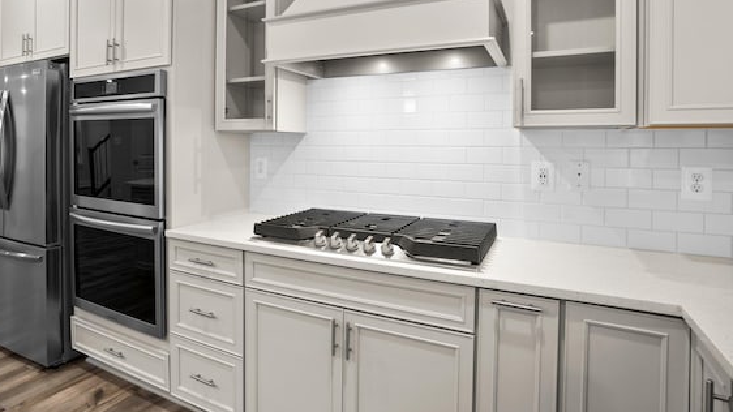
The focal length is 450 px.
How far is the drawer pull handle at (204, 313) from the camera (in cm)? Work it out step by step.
Endpoints: (188, 310), (216, 316)
Physical size ≈ 13.5 cm
Size in the image = √((216 - 188)² + (316 - 310)²) = 29 px
Depth = focal length · physical size / size in the image = 450 · 13.5 / 29 = 209.5 cm
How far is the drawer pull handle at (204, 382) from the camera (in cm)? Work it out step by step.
Endpoints: (190, 375), (217, 386)
Physical size ≈ 14.2 cm
Size in the image = √((217 - 190)² + (386 - 375)²) = 29 px
Depth = focal length · physical size / size in the image = 450 · 14.2 / 29 = 220.3 cm
